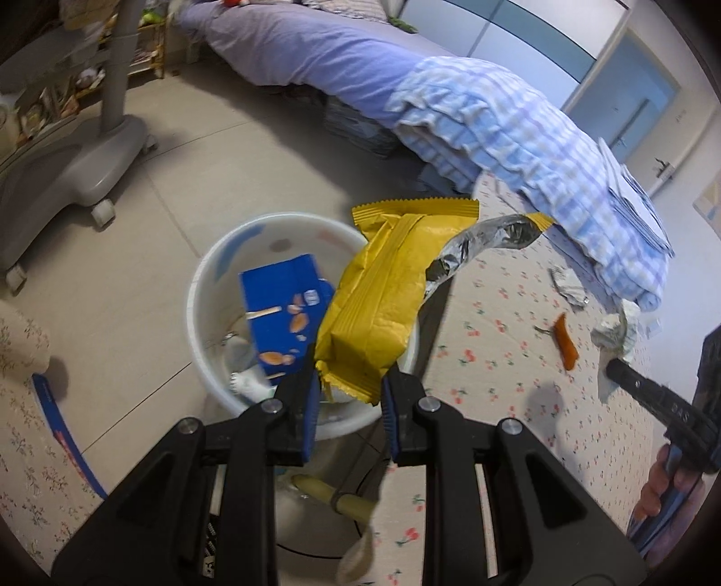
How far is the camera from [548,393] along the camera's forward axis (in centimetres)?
23.3

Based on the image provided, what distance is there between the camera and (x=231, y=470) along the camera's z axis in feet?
0.16

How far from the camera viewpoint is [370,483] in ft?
1.37

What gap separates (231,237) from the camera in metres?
0.20

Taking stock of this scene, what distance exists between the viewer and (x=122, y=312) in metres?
0.40

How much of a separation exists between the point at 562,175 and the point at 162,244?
80.0 cm

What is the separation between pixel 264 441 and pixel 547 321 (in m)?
0.36

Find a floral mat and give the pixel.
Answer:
[27,428]

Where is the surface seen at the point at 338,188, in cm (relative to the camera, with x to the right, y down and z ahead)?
(-3.2, -26.7, 74.5)

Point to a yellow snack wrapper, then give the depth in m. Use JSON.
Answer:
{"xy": [383, 307], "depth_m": 0.102}

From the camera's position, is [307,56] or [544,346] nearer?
[544,346]

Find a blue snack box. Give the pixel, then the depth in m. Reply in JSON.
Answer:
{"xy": [282, 307], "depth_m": 0.229}

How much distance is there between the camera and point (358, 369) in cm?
10.3

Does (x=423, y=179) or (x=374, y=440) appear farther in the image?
(x=423, y=179)

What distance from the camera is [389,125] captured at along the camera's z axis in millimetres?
563

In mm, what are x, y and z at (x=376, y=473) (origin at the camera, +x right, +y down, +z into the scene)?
(51, 354, 430)

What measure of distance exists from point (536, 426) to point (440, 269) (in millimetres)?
230

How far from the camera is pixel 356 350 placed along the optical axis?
98 mm

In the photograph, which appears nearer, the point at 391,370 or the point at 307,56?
the point at 391,370

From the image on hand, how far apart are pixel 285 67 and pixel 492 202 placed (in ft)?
2.37

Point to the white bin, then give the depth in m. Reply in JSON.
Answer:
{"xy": [203, 289], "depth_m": 0.184}

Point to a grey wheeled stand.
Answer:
[81, 149]
